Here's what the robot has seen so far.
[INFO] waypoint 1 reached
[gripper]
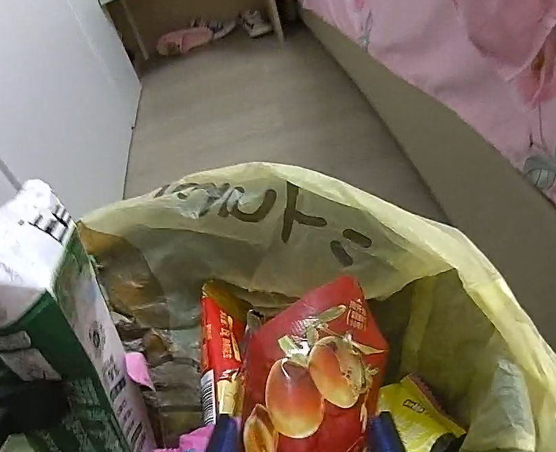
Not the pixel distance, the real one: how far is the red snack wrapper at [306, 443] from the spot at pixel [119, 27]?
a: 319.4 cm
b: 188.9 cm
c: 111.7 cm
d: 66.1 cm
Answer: b: 188.9 cm
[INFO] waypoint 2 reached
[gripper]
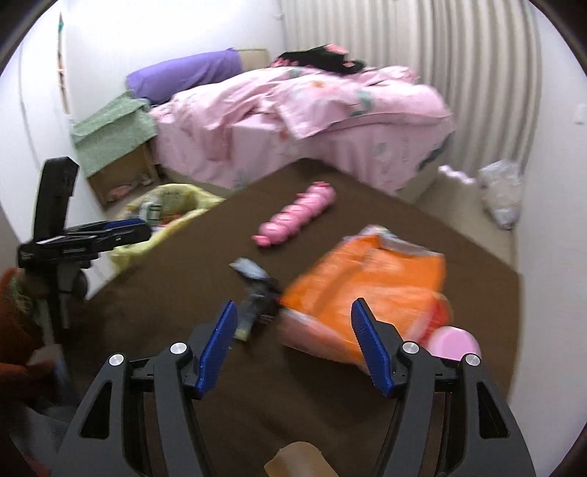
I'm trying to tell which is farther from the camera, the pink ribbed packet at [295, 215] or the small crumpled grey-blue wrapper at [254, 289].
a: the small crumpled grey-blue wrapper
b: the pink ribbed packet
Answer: b: the pink ribbed packet
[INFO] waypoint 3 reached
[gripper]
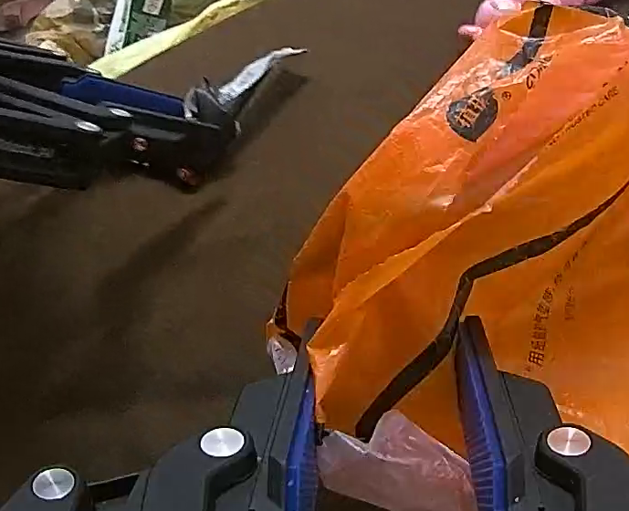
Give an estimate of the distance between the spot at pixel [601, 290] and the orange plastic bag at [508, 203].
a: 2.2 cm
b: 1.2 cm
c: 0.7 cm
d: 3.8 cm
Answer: d: 3.8 cm
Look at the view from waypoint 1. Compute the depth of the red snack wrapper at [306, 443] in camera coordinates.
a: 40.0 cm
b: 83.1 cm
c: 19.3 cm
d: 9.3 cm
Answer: d: 9.3 cm
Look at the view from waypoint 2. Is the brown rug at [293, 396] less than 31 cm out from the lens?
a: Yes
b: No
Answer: a: Yes
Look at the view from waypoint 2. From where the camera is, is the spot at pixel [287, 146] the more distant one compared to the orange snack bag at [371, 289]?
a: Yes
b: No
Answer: a: Yes
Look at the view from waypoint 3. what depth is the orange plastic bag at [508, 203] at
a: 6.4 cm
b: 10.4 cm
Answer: b: 10.4 cm
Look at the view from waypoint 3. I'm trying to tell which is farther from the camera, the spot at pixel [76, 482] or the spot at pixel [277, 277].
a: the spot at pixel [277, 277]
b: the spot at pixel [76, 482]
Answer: a: the spot at pixel [277, 277]
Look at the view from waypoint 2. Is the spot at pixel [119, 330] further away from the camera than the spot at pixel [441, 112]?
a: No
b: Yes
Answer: a: No
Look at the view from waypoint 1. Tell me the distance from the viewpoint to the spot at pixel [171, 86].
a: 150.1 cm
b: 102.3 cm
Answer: a: 150.1 cm
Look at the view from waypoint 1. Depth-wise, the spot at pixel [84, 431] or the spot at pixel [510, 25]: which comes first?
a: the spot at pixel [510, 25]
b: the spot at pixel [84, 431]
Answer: b: the spot at pixel [84, 431]
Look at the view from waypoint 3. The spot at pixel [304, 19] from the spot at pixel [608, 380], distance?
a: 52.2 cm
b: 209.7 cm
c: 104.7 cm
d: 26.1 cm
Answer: d: 26.1 cm
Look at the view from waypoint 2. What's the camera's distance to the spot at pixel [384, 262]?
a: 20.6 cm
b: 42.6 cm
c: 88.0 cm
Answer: a: 20.6 cm
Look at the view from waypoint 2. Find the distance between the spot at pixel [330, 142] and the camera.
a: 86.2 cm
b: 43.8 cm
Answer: b: 43.8 cm
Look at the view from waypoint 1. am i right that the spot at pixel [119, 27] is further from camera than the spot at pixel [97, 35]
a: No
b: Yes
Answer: b: Yes
